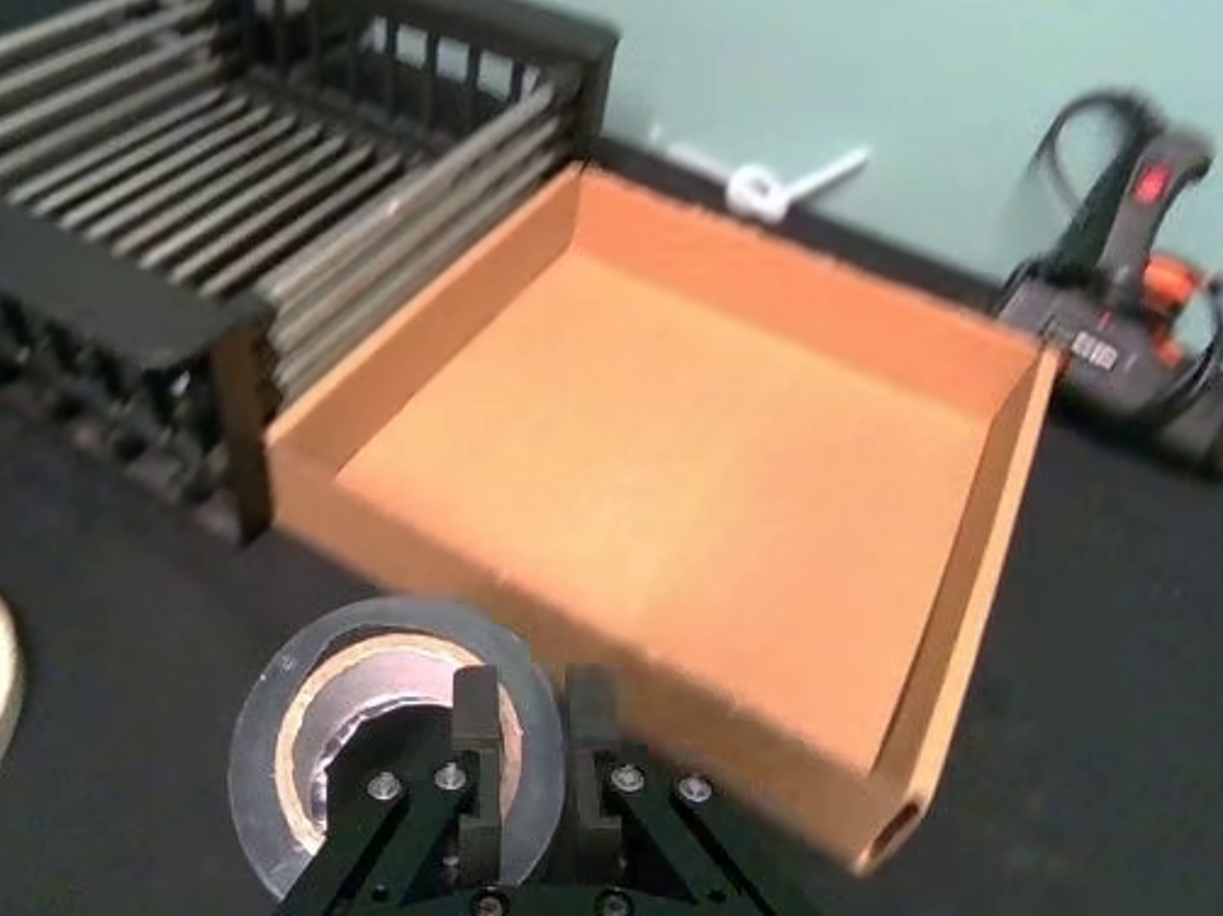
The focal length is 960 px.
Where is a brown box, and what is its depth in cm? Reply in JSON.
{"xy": [717, 461], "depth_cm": 34.4}
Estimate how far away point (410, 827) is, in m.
0.15
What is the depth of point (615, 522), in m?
0.32
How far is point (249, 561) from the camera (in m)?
0.30
